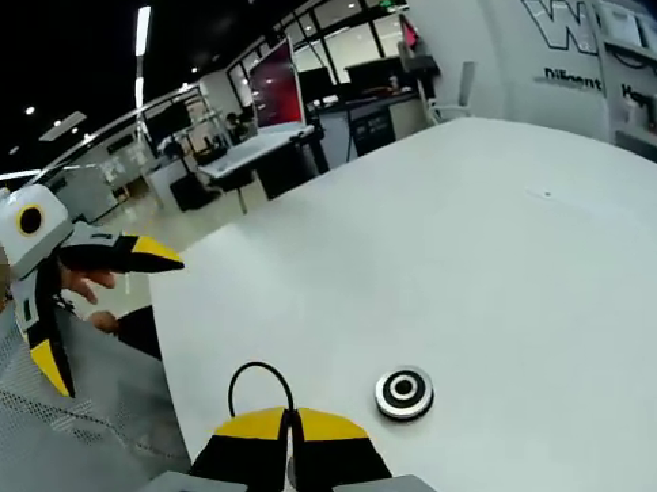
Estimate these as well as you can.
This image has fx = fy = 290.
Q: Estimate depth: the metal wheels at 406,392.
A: Approx. 0.18 m.
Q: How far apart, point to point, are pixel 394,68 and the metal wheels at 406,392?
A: Approx. 3.01 m.
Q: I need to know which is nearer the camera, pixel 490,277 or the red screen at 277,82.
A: Pixel 490,277.
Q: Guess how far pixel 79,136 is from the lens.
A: Approx. 3.44 m.
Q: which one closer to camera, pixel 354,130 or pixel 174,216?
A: Pixel 354,130.
